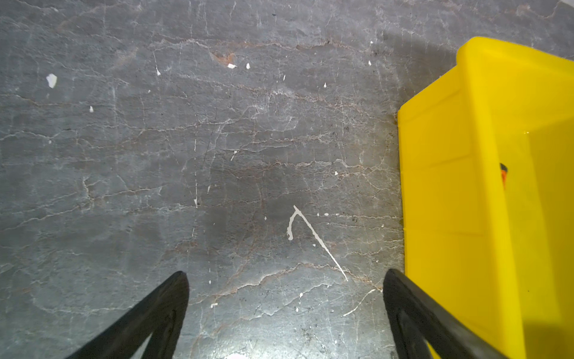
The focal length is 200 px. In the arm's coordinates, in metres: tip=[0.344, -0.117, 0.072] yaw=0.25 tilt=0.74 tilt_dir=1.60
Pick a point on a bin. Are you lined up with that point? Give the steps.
Bin: at (489, 237)
Going straight down, the gripper lands at: (269, 267)
Offset right in the picture ≈ 0.110 m
Offset up in the picture ≈ 0.020 m
Picture right, in the arm's axes = (cos(yaw), sin(yaw)) = (cos(0.25), sin(0.25)) = (0.969, 0.247)
Picture up, in the arm's axes = (-sin(yaw), cos(yaw)) = (-0.247, 0.969)
Move = offset right × picture right + offset up × picture up = 0.110 × (0.969, 0.247) + 0.020 × (-0.247, 0.969) = (0.102, 0.047) m
Goal = tip + move = (0.344, -0.117) + (0.102, 0.047) = (0.446, -0.070) m
Length of the move = √(0.102² + 0.047²) = 0.112 m
Lined up (within 0.02 m)? 0.112 ≥ 0.02, so no
